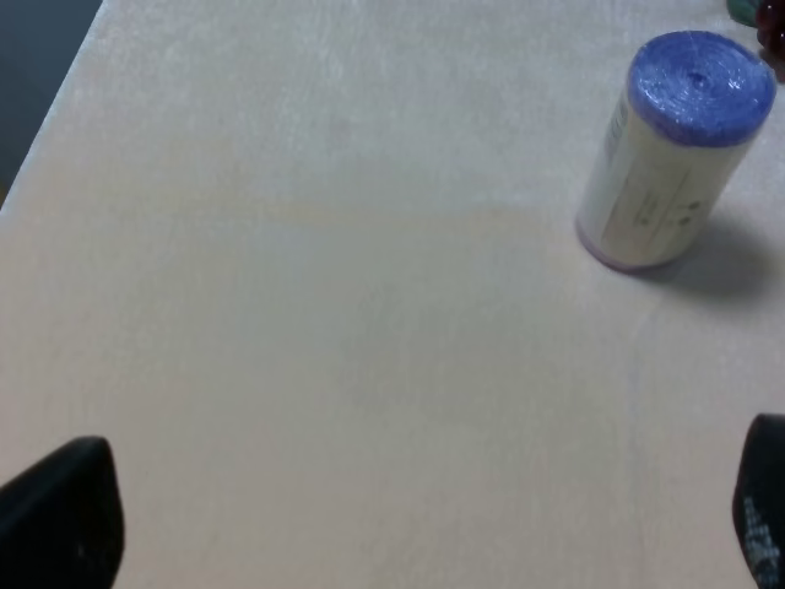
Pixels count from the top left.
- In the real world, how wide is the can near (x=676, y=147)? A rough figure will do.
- 6 cm
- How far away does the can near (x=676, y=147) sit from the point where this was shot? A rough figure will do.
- 33 cm
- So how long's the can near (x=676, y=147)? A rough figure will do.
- 13 cm
